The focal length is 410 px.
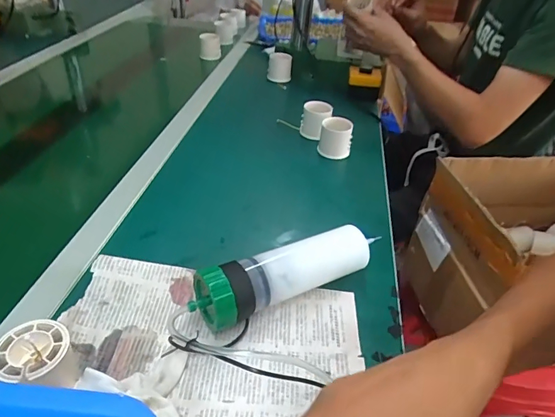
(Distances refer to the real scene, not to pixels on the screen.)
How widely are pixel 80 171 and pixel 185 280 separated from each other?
45.09 inches

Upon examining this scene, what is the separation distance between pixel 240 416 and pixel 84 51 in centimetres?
120.2

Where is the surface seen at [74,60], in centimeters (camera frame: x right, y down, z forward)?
(-59.8, -43.5, 120.3)

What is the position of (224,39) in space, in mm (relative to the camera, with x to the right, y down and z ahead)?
(-146, -461, 1118)

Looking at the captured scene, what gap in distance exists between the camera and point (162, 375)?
352mm

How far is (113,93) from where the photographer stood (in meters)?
1.360

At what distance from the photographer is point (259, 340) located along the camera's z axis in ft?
1.307

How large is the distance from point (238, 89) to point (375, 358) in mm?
669

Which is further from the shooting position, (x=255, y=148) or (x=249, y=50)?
(x=249, y=50)

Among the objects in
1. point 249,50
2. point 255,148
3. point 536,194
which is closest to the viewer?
point 255,148

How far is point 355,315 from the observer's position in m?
0.434

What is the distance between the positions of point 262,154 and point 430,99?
0.326 meters

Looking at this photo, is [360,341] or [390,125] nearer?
[360,341]

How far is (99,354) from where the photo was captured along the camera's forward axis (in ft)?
1.231

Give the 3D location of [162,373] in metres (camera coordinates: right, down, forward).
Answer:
(-0.099, 0.142, 0.353)

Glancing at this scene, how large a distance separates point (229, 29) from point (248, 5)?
0.990 metres

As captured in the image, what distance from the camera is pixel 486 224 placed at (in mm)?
583

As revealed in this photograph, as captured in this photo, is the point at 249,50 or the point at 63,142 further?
the point at 63,142

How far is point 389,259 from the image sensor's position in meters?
0.494

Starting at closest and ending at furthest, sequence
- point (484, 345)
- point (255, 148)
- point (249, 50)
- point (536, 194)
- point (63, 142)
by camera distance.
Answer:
point (484, 345) < point (255, 148) < point (536, 194) < point (249, 50) < point (63, 142)

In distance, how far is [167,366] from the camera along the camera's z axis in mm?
357

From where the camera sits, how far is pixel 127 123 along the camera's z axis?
145.8 cm

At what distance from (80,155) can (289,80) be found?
2.705 ft
